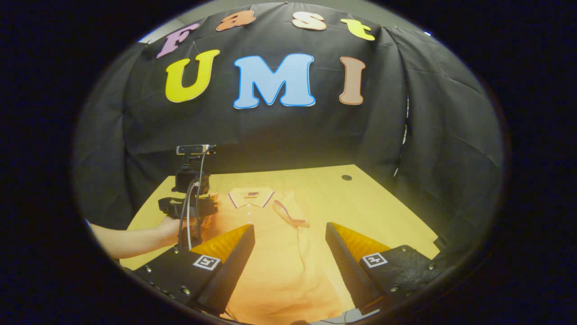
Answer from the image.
camera to the surface at (187,145) distance pls
Answer in centimetres. Round it. 57 cm.
For this photo, is the surface at (267,207) or the shirt at (275,257) closer to the camera? The shirt at (275,257).
How far from the camera would you say the surface at (217,132) is? Answer in centimetres. Round it. 58 cm.
Tell me how much more distant the surface at (390,156) is than the surface at (355,187). Answer in centimetres. Round it. 12 cm.
If you measured straight from the shirt at (275,257) to the surface at (271,190) with a ruler, what would you get? Answer in centimetres. Round it. 32 cm.
